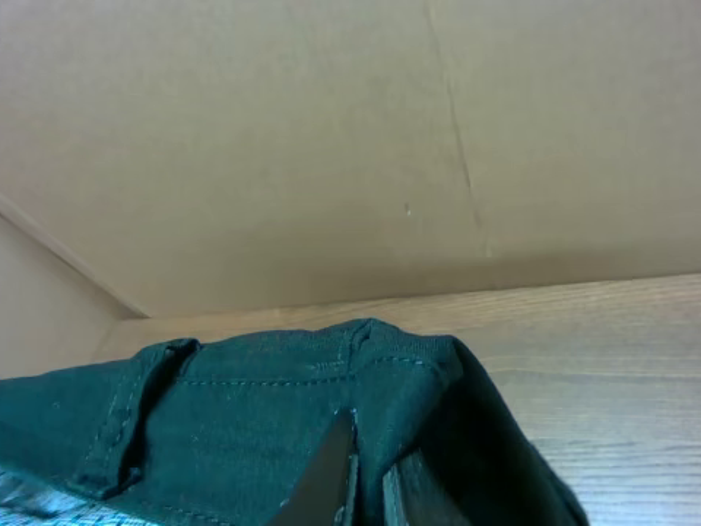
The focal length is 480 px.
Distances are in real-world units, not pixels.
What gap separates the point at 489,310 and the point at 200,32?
58.6 centimetres

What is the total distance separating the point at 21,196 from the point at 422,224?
758 mm

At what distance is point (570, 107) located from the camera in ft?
1.812

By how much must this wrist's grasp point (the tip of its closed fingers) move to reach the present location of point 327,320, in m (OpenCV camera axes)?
(-0.046, 0.076, 0.821)

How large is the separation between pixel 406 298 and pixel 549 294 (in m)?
0.250

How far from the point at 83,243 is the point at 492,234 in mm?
808

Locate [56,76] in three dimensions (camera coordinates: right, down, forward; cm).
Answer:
(-41.9, -26.6, 68.8)

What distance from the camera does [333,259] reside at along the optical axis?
2.788 ft

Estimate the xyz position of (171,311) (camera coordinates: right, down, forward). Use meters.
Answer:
(-0.415, 0.114, 1.122)

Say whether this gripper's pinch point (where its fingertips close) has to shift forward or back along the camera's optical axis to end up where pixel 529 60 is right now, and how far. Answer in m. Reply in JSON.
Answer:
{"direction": "forward", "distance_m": 0.433}

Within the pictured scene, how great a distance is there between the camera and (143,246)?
3.115 ft

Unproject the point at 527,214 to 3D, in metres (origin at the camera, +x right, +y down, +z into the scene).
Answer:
(0.259, -0.071, 0.678)

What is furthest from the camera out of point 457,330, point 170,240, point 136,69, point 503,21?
point 170,240

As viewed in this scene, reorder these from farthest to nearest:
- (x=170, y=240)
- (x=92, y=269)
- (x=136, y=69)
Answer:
(x=92, y=269), (x=170, y=240), (x=136, y=69)

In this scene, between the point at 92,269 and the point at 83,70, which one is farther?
the point at 92,269

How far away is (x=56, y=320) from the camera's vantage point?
1.060m

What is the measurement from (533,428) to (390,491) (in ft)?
2.108

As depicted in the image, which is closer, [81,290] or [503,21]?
[503,21]

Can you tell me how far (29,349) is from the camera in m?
1.013

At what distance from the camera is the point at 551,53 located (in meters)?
0.516

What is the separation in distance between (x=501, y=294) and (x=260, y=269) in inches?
17.68

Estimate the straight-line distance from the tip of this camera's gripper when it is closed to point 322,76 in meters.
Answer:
0.574

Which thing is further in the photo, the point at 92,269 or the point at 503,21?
the point at 92,269

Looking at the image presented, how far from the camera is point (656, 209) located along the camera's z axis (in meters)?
0.621

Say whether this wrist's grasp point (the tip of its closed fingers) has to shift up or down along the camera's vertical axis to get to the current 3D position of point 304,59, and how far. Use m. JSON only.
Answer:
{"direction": "up", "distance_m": 0.287}

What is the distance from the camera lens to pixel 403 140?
63.9 centimetres

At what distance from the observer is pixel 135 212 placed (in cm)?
87.7
